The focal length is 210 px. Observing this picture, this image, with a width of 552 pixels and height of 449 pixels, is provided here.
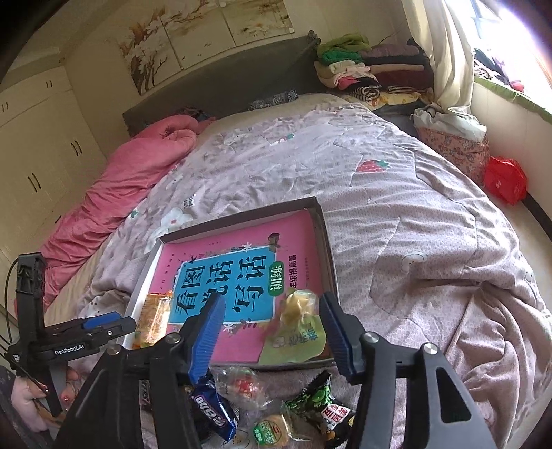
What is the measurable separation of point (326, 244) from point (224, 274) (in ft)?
0.471

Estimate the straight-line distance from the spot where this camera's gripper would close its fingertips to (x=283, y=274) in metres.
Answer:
0.131

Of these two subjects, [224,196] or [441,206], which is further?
[224,196]

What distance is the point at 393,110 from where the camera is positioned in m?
1.112

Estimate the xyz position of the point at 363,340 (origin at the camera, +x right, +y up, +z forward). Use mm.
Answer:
(36, -40, 74)

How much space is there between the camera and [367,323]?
7.74 inches

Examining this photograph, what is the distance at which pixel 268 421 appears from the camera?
0.138m

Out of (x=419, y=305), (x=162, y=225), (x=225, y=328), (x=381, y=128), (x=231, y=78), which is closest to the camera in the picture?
(x=419, y=305)

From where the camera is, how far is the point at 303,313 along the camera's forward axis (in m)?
0.184

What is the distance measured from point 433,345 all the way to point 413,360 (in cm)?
1.2

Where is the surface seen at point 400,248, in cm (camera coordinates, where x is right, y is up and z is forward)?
(14.0, -0.8, 20.4)

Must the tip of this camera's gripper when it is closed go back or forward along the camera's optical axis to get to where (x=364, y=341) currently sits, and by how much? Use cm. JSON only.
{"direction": "back", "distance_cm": 5.6}

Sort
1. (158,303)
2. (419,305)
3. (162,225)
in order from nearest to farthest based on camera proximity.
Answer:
(419,305), (158,303), (162,225)

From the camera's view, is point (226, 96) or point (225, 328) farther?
point (226, 96)

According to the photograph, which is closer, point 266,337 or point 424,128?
point 266,337

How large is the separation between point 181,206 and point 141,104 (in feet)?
7.017

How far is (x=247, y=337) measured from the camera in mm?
214

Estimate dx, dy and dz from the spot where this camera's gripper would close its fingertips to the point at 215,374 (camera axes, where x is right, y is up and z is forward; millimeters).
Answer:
(-50, -75, 19)

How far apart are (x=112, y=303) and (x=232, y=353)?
30.3 centimetres

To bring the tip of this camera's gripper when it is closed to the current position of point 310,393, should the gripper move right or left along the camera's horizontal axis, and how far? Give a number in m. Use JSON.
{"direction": "right", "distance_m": 0.031}

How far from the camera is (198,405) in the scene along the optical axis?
133 millimetres

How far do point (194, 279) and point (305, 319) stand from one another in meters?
0.194

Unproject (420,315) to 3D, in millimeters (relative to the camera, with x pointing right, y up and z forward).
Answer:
(154, -78, 174)

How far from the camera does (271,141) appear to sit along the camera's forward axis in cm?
66.0

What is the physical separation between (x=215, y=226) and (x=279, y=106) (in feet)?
4.521

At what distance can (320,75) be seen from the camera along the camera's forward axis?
1.391m

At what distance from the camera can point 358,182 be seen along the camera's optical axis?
1.139 ft
